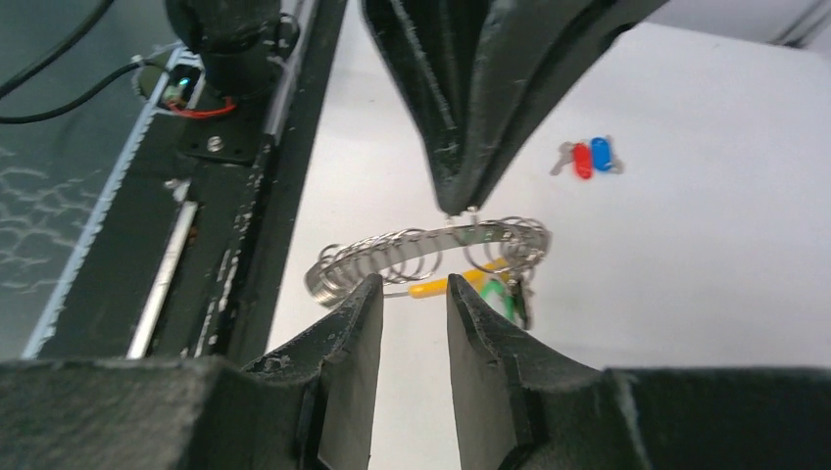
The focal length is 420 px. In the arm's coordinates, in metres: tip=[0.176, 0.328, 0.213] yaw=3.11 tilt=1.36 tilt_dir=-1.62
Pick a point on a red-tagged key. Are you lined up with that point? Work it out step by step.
Red-tagged key: pixel (581, 152)
Going straight down, the gripper lands at: (388, 375)
Error right in the image ≈ 0.205 m
Error up in the image ≈ 0.239 m
Image right, in the arm's axes = (cos(yaw), sin(yaw)) = (cos(3.11), sin(3.11)) = (-1.000, 0.032)
Image up, in the arm's axes = (-sin(yaw), cos(yaw)) = (-0.032, -1.000)
Move = error right × image right + error up × image up = 0.205 × (-1.000, 0.032) + 0.239 × (-0.032, -1.000) = (-0.213, -0.232) m
Goal = tip + move = (0.176, 0.328) + (-0.213, -0.232) = (-0.037, 0.096) m
Distance to move = √((-0.213)² + (-0.232)²) = 0.315 m
Lined up (within 0.02 m)? 0.315 ≥ 0.02, so no
